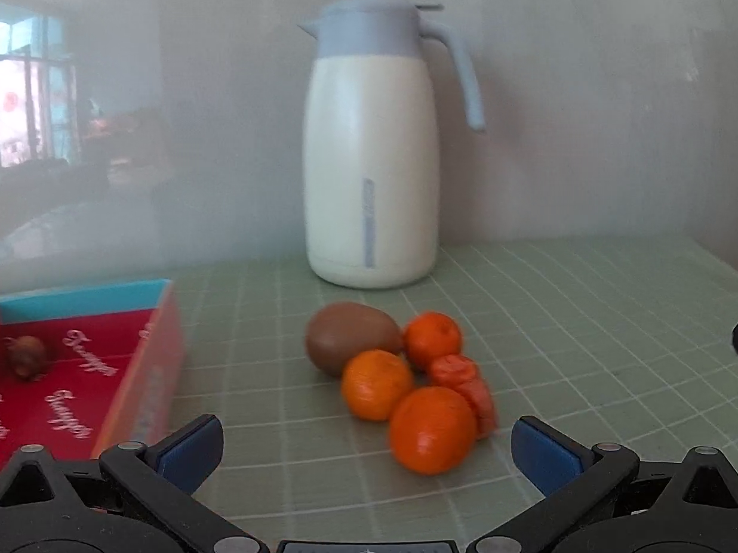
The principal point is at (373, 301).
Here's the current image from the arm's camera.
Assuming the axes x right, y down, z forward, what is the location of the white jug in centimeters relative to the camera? (0.1, -13.5, 35.3)
